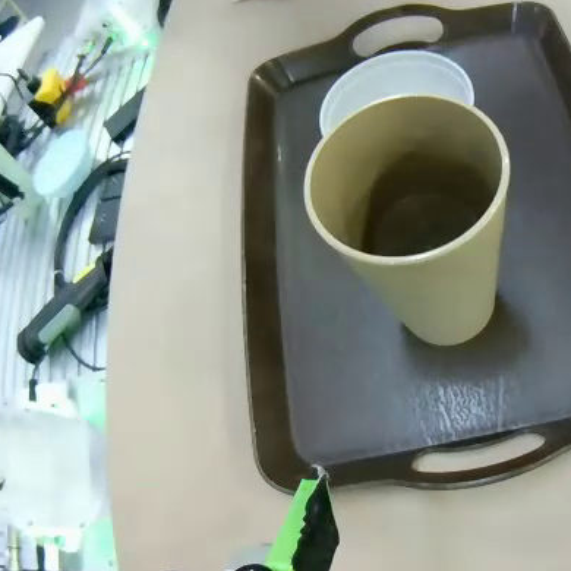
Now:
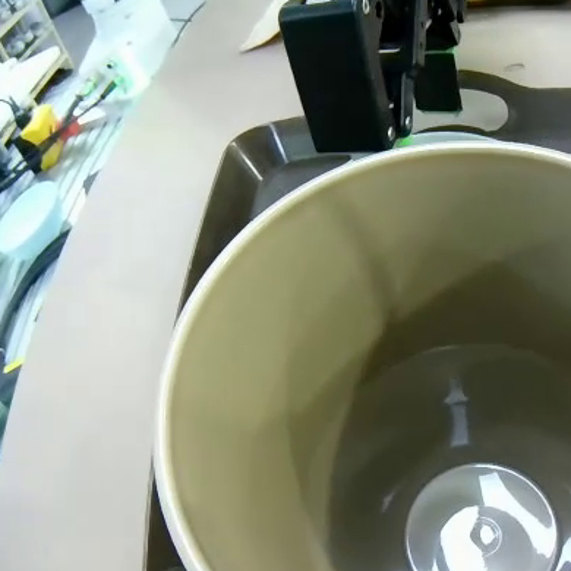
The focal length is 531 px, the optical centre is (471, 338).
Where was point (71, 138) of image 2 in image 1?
[78, 92]
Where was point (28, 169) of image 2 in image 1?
[45, 125]
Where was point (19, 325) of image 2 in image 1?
[71, 248]
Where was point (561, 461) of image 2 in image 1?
[474, 217]
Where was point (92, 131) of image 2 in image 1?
[97, 82]
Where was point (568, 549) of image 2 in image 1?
hidden
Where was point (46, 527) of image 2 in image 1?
[157, 351]
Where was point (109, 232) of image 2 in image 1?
[164, 150]
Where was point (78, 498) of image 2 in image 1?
[181, 323]
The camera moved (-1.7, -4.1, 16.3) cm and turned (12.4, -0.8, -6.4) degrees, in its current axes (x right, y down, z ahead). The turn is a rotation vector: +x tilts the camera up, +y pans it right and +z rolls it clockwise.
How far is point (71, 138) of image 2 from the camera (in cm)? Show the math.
In image 1: (78, 92)
Lens distortion: too large to triangulate
Depth by eye ≈ 62.9 cm
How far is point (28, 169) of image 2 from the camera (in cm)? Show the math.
In image 1: (45, 125)
Lens distortion: too large to triangulate
Depth by eye ≈ 58.3 cm
